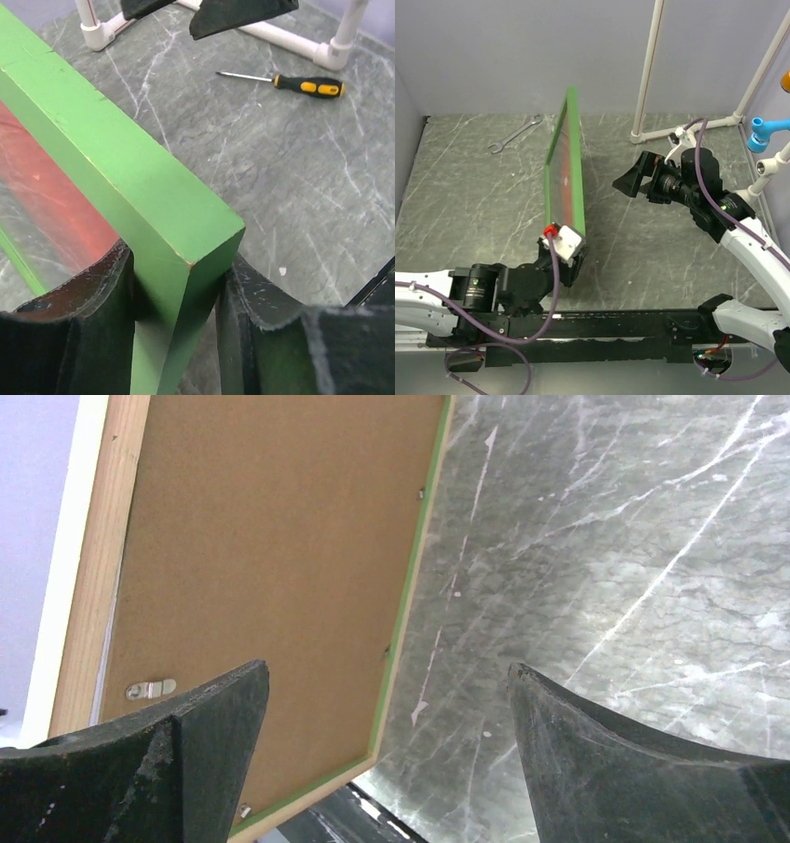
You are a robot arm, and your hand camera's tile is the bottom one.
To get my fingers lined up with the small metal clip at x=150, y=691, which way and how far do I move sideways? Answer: Left: 123mm
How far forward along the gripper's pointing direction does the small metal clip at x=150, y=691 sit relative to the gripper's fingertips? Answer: 21mm
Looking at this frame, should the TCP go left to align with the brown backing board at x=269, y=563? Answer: Yes
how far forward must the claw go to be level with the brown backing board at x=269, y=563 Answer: 116mm
